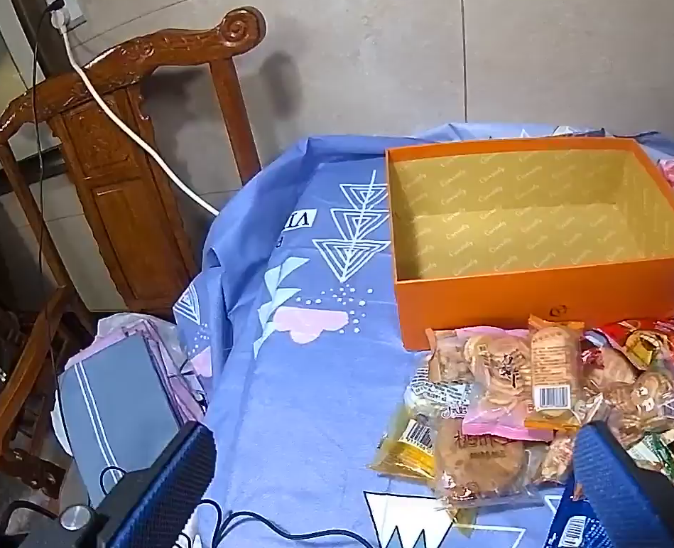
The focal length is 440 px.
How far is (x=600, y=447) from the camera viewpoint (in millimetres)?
85

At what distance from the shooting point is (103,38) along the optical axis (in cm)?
63.2

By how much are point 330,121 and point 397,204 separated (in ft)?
0.84

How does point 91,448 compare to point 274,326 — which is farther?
point 91,448

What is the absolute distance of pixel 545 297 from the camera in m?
0.38

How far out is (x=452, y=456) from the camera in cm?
31.6

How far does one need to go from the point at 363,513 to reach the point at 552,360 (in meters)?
0.22

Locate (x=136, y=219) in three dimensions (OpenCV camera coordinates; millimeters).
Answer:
(-363, -101, 726)

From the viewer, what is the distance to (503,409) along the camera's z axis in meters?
0.32

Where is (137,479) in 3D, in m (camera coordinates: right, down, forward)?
(-0.045, 0.044, 0.082)

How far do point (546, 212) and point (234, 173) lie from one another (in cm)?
58.3

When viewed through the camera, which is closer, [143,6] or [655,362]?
[655,362]

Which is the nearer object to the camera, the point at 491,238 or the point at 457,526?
the point at 457,526

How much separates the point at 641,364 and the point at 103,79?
793mm

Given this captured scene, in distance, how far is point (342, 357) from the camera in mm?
477

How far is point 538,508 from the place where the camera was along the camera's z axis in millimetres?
321

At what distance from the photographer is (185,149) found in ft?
2.67
